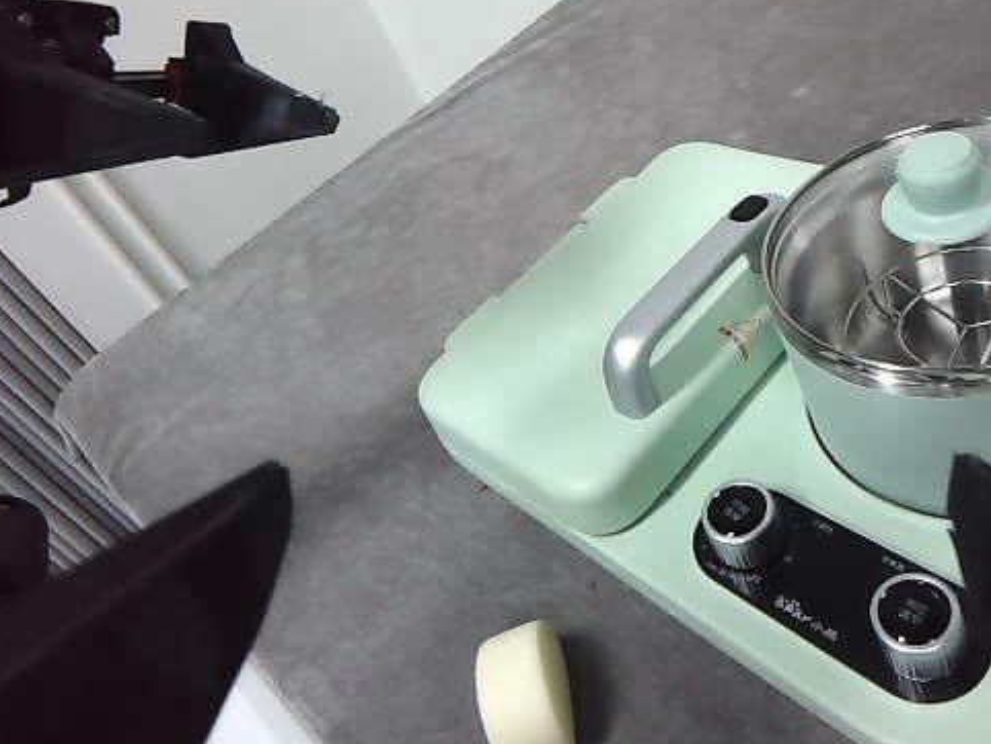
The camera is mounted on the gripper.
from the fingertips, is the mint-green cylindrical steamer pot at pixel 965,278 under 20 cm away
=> no
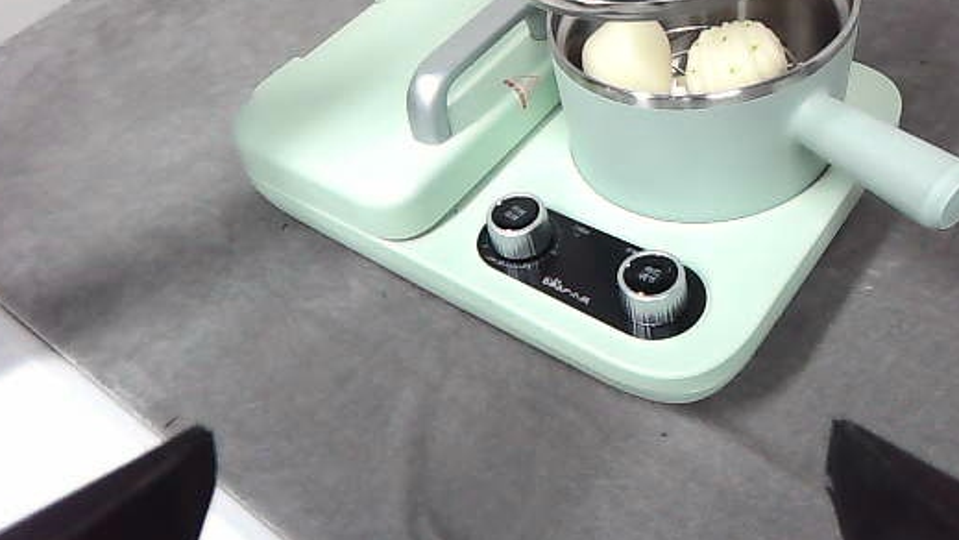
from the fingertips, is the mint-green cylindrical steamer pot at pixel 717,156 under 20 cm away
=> no
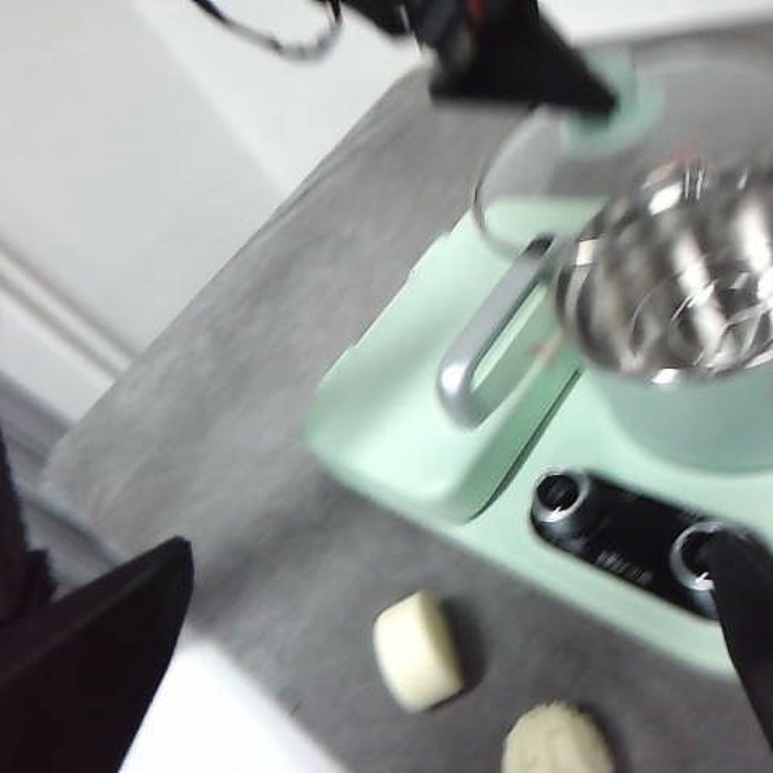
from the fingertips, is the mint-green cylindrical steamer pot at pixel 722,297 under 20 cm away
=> no
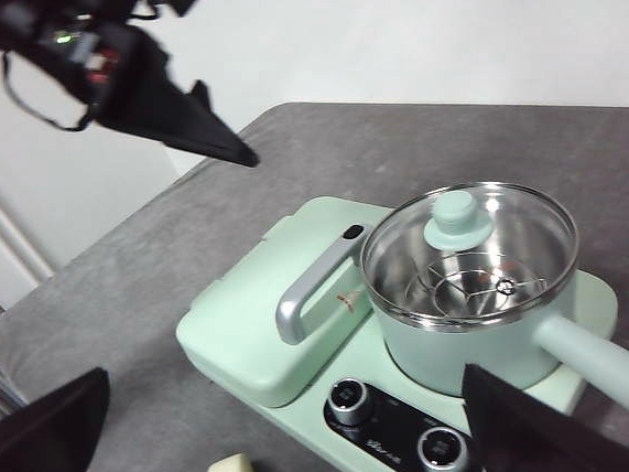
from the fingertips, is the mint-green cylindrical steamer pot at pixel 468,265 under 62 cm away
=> yes
